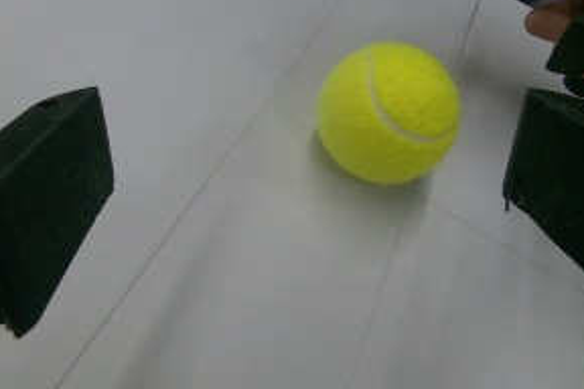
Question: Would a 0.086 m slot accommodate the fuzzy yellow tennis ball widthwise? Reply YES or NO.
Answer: YES

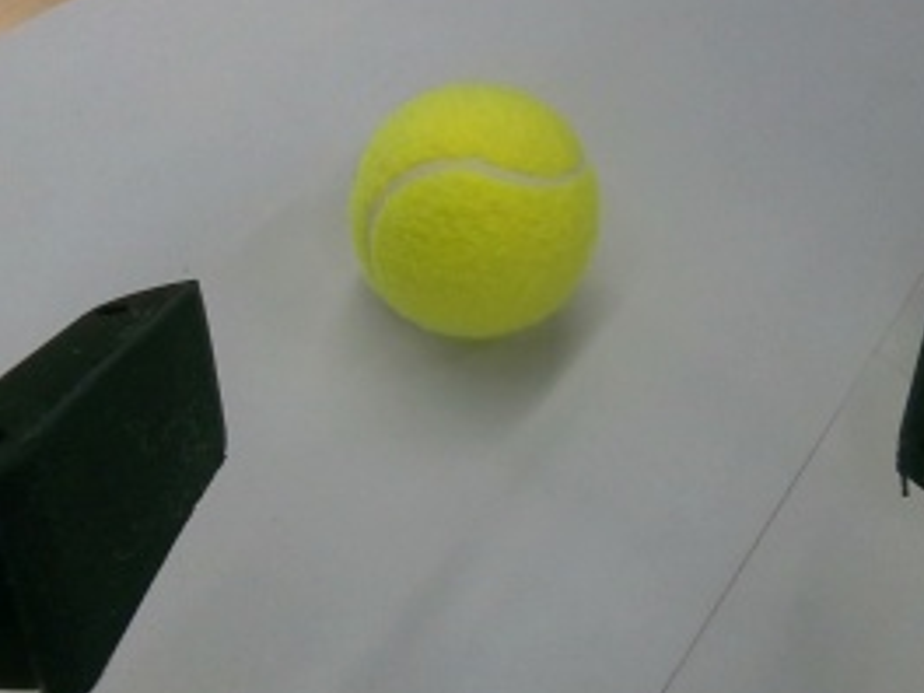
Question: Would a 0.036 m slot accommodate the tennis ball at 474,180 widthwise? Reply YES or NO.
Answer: NO

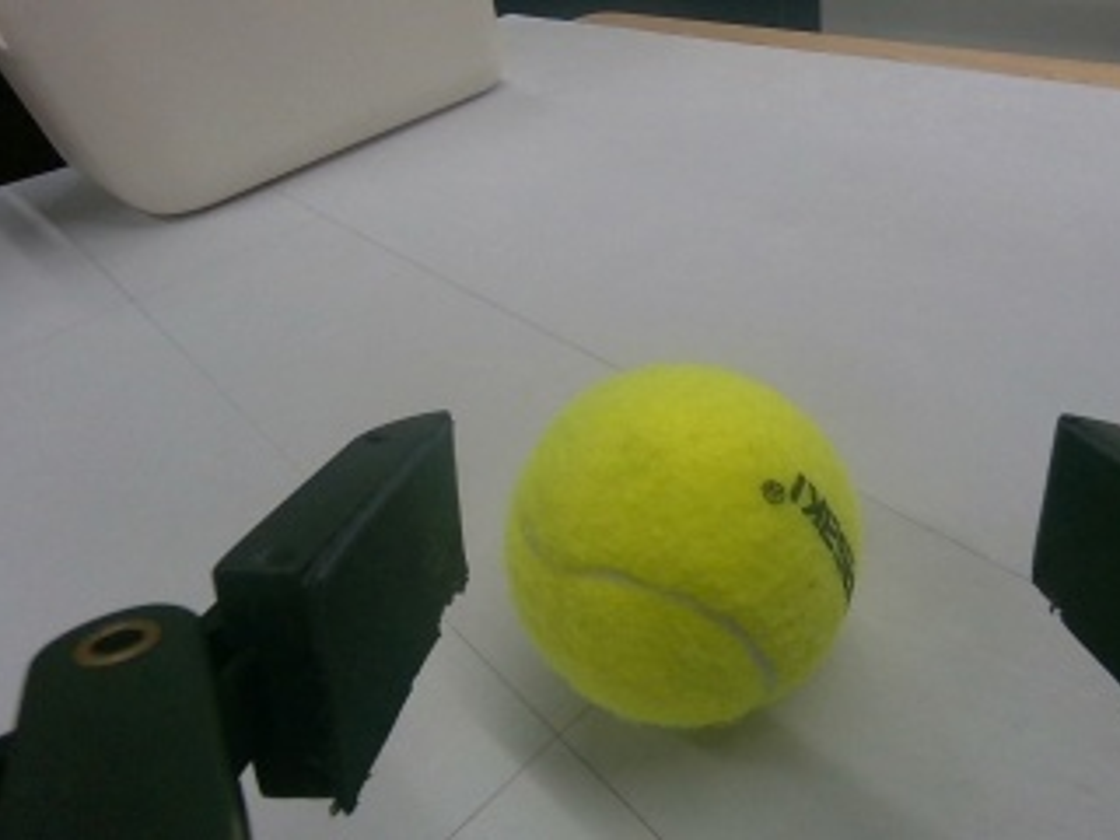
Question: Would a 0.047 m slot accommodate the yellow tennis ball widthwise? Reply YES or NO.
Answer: NO

